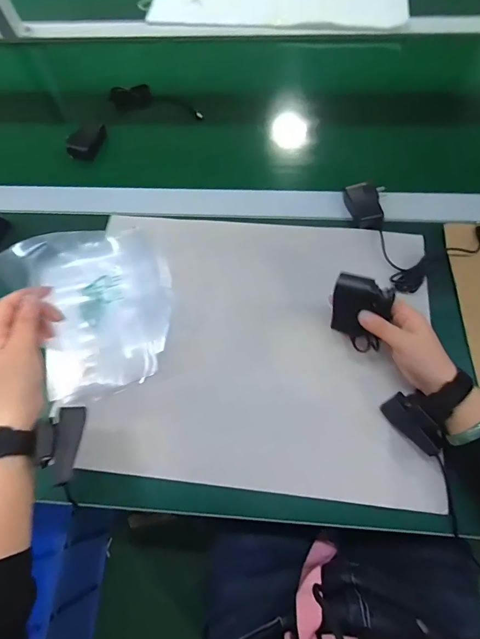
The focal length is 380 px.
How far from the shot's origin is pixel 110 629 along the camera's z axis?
103.6cm

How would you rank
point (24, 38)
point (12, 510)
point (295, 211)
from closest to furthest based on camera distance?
point (12, 510), point (295, 211), point (24, 38)

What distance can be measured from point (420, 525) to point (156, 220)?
511 millimetres

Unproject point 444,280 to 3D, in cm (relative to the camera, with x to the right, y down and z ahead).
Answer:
(27.9, -5.5, 51.6)

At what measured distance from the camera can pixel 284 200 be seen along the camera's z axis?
0.665m

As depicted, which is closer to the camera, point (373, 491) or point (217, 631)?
point (373, 491)

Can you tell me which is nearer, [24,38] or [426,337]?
[426,337]

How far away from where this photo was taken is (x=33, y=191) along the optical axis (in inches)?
27.18

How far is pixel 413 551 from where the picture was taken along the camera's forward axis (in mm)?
521

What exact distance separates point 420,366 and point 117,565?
3.374 feet

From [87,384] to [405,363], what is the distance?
0.389 metres

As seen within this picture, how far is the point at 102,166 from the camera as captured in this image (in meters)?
0.783

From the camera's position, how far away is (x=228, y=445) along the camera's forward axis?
479mm

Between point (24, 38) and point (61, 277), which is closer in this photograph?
point (61, 277)

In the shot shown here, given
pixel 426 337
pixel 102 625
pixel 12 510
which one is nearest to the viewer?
pixel 12 510

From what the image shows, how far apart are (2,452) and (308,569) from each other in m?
0.391

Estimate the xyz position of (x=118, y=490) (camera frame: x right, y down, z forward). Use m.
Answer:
(-0.141, 0.195, 0.468)

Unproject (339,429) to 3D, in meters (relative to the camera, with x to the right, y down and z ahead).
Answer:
(0.116, 0.126, 0.459)

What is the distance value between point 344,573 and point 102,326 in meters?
0.453

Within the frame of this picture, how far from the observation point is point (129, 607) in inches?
41.51

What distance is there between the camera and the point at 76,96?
1.085 meters

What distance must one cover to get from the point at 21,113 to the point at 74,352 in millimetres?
784

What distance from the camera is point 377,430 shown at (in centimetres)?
46.7
